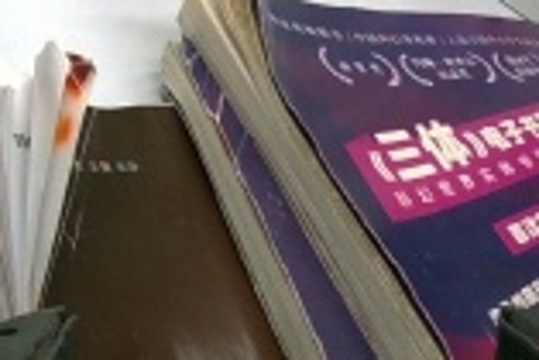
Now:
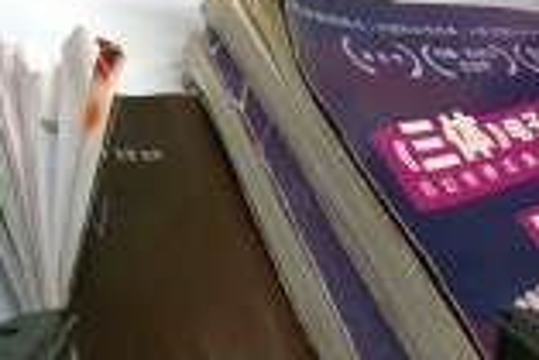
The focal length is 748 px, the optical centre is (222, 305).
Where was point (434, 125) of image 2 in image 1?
[410, 135]
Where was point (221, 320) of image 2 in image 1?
[195, 332]
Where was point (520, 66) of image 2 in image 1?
[498, 74]
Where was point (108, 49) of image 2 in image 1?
[79, 64]
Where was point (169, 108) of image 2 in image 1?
[145, 119]
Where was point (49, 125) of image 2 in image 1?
[21, 139]
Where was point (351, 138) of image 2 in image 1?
[325, 149]
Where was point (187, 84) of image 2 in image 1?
[164, 94]
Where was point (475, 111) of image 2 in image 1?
[452, 120]
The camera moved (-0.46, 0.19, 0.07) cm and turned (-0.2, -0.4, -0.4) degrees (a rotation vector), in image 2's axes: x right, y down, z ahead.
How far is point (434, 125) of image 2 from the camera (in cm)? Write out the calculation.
Same point in image 1: (410, 135)
Lens distortion: small
Corrected for the turn = (410, 135) rotated by (0.2, 0.4, 0.4) degrees = (417, 133)
Disparity in x = 417 - 434 = -17 px
Pixels from centre = 417 - 222 = 195 px
Depth = (focal length * move right - pixels from centre * move ahead) / disparity = (748 * (-0.46) - 195 * 0.07) / (-17) = (-344.08 - 13.65) / (-17) = -357.73 / (-17) = 21.0 cm
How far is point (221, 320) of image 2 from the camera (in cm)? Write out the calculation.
Same point in image 1: (195, 332)
Lens distortion: small
Corrected for the turn = (195, 332) rotated by (0.2, 0.4, 0.4) degrees = (200, 329)
Disparity in x = 200 - 221 = -21 px
Pixels from centre = 200 - 222 = -22 px
Depth = (focal length * move right - pixels from centre * move ahead) / disparity = (748 * (-0.46) - (-22) * 0.07) / (-21) = (-344.08 - (-1.54)) / (-21) = -342.54 / (-21) = 16.3 cm
